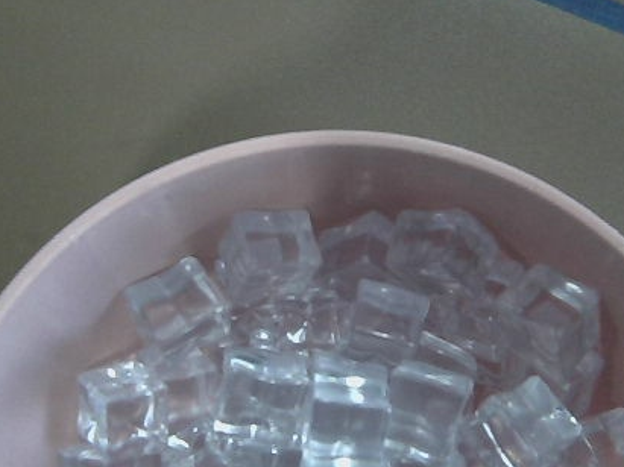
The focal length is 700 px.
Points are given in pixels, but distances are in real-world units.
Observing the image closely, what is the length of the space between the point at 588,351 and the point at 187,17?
0.183 m

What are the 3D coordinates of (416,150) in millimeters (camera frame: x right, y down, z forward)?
(24, -19, 160)

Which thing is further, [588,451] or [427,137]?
[427,137]

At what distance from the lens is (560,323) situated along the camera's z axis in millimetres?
194

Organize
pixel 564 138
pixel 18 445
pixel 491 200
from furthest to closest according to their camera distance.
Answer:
pixel 564 138 → pixel 18 445 → pixel 491 200

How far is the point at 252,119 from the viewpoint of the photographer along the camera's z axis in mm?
265

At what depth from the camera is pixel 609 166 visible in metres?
0.256

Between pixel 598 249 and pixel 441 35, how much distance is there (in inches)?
4.95

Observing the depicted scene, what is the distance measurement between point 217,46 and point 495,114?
4.17 inches

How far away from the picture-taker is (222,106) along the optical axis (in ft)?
0.871

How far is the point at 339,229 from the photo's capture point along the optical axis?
21.2 centimetres

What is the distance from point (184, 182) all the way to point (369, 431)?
8.4 cm

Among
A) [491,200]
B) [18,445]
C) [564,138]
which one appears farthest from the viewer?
[564,138]

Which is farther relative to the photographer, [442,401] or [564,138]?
[564,138]

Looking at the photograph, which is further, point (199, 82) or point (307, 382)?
point (199, 82)

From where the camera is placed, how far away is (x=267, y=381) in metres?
0.197

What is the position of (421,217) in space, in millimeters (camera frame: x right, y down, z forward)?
(32, -5, 203)

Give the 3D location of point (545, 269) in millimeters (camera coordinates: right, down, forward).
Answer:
(66, 10, 193)

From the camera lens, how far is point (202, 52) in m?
0.267

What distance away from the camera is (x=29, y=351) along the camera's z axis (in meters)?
0.185

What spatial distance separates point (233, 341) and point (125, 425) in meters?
0.040

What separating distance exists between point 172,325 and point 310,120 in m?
0.096

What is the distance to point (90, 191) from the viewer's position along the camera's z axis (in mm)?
268
